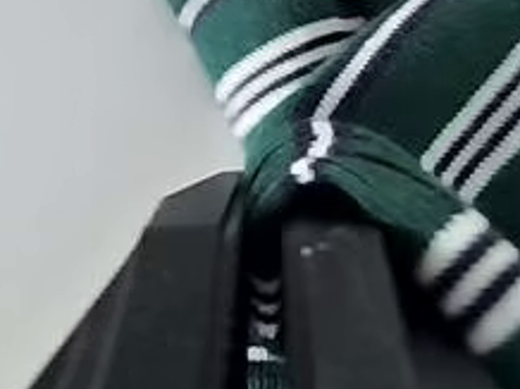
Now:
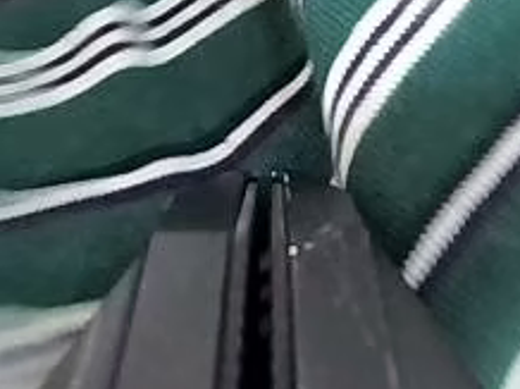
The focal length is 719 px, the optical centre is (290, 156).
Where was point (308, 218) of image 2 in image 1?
on the gripper
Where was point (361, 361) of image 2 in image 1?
on the gripper
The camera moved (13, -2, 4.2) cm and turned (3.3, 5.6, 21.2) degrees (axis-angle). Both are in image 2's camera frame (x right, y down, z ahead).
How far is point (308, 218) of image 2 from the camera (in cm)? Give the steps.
Same point in image 1: it moves with the camera, so can't triangulate
Depth by eye: about 8.0 cm
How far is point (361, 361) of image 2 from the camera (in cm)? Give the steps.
Same point in image 1: it moves with the camera, so can't triangulate
Depth by eye: about 6.2 cm
